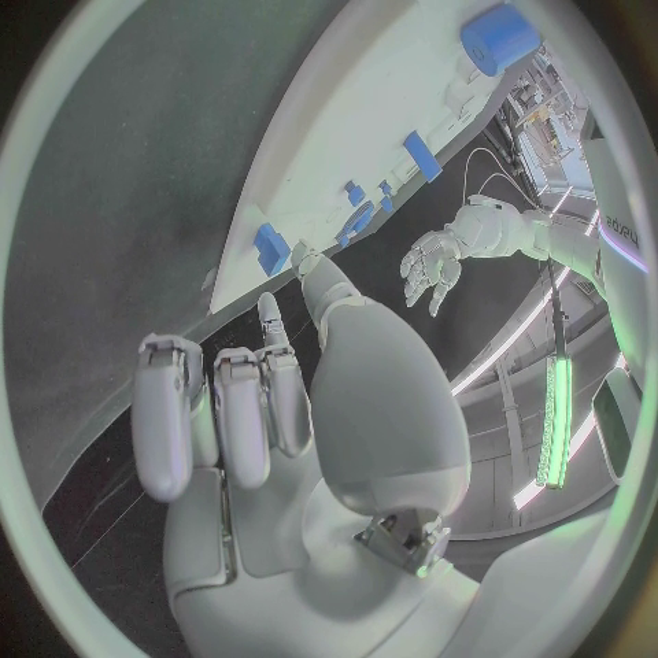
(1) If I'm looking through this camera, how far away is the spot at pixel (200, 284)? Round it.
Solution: 5 inches from the camera.
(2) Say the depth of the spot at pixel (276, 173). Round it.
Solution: Estimated at 3 inches.
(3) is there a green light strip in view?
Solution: Yes, on the right side.
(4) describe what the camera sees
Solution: A fisheye wrist view of a pale robot hand in front of a white surface with several blue objects on it, with another robot hand and a lit green strip in the background.
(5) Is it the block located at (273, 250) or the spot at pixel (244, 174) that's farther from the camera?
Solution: I think the block located at (273, 250).
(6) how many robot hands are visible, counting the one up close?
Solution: There are two robot hands.
